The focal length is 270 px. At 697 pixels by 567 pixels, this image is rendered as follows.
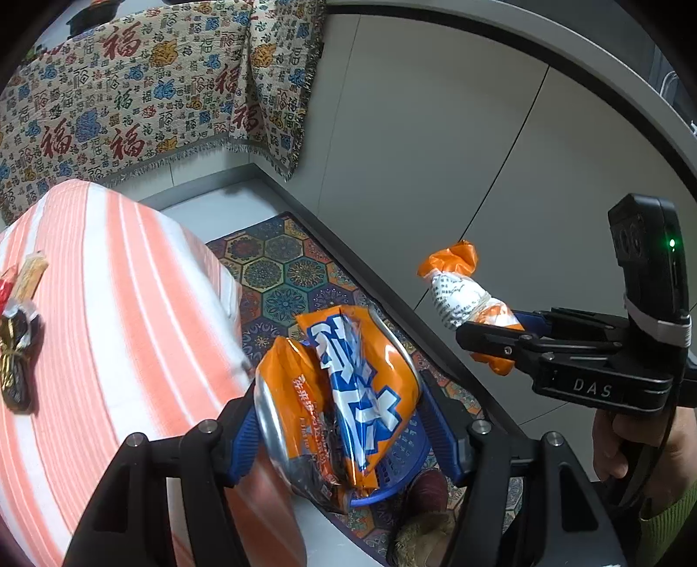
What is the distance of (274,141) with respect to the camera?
754 mm

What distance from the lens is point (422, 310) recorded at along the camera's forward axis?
658 mm

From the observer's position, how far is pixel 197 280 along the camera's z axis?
0.172 metres

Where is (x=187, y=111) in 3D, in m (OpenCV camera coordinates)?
(-0.534, -0.632, 0.632)

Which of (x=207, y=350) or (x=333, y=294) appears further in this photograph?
(x=333, y=294)

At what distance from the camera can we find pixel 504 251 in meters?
0.419

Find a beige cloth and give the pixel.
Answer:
(144, 87)

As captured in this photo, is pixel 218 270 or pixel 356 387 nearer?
pixel 356 387

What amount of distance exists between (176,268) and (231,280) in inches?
5.47

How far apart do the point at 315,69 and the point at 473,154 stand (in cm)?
49.7

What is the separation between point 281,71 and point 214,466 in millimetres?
875

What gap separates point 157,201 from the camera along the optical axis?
0.832 metres

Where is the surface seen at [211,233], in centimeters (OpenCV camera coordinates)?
(-47.9, -22.9, 86.6)

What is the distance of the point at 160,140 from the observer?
640 mm

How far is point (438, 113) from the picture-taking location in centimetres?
38.5

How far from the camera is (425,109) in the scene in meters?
0.398

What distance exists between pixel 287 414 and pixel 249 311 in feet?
2.224

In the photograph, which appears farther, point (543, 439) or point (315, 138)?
point (315, 138)
